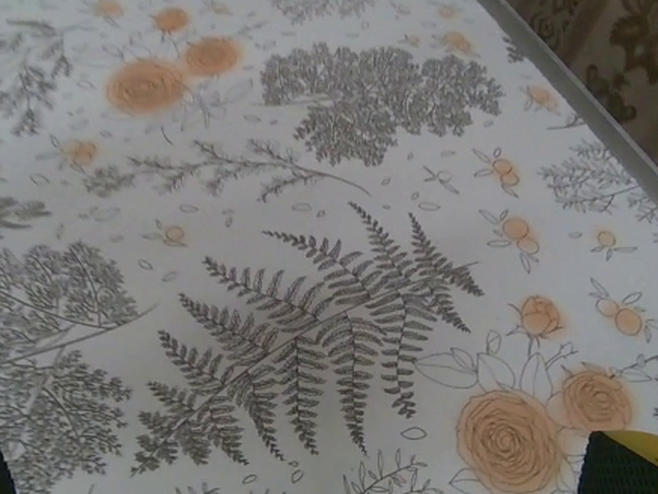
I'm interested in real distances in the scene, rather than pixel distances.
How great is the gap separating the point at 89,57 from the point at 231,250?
0.475 feet

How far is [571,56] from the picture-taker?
16.08 inches

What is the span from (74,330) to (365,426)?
0.119 meters

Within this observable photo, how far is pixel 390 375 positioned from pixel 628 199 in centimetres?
15.7

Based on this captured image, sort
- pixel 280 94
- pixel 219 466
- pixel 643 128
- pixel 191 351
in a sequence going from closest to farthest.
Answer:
1. pixel 219 466
2. pixel 191 351
3. pixel 280 94
4. pixel 643 128

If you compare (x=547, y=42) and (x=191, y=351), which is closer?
(x=191, y=351)

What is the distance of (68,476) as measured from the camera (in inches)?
7.83

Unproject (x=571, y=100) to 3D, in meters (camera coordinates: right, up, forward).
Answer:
(0.143, 0.087, 0.356)

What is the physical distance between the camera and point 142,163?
10.80 inches

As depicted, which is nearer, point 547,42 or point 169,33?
point 169,33

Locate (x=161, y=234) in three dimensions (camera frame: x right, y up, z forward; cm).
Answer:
(-7.4, 0.6, 25.5)

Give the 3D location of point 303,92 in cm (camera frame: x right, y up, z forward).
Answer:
(-1.4, 8.2, 31.1)

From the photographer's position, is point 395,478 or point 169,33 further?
point 169,33

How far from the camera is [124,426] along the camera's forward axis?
0.690 ft

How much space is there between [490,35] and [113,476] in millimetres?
308

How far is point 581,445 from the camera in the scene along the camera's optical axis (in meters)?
0.228

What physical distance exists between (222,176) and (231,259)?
0.046 meters

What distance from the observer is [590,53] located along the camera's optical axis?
394mm

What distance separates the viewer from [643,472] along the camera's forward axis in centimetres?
8.2

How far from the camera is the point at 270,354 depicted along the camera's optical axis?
0.232 meters

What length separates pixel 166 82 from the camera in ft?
0.998

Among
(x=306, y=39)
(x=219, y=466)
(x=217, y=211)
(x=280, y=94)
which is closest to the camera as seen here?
(x=219, y=466)

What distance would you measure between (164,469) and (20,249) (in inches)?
4.48
